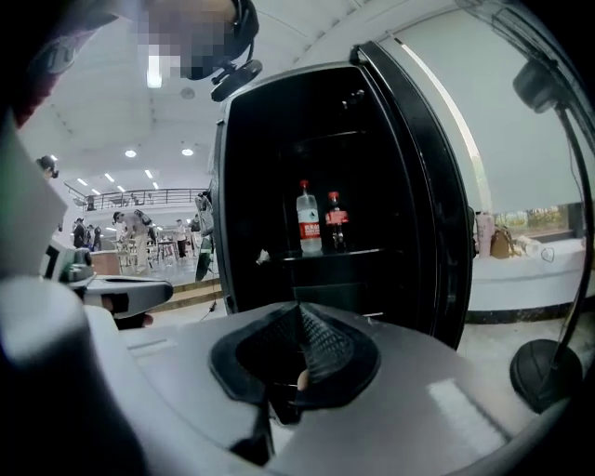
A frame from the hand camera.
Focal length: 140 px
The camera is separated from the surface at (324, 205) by 42.4 cm.
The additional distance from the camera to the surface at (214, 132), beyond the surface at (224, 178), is 179.6 cm.
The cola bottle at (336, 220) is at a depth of 36.2 cm.
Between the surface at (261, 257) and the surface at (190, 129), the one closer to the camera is the surface at (261, 257).
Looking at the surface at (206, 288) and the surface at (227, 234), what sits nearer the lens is the surface at (227, 234).
